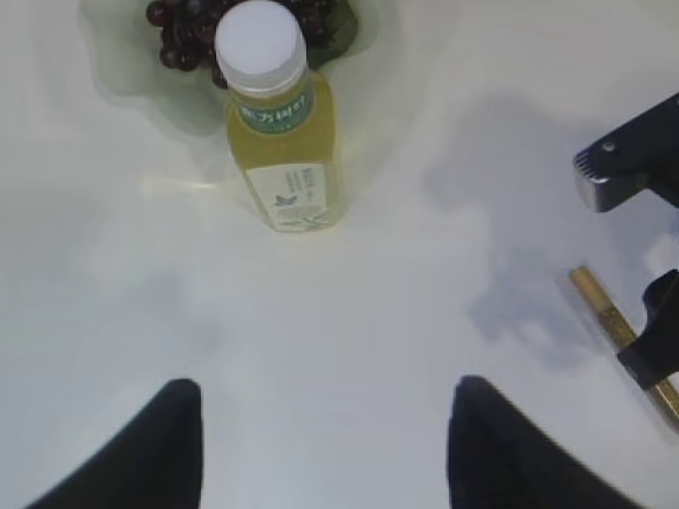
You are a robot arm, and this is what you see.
How far must I translate sideways so my jaws align with the bottle at (280, 108) (cm)? left 1.9 cm
Along the approach vector, what's the offset from the TCP to the bottle at (280, 108) (cm)? 23.1 cm
In the hand cam, gripper up or down to aim squarely at the bottle at (280, 108)? up
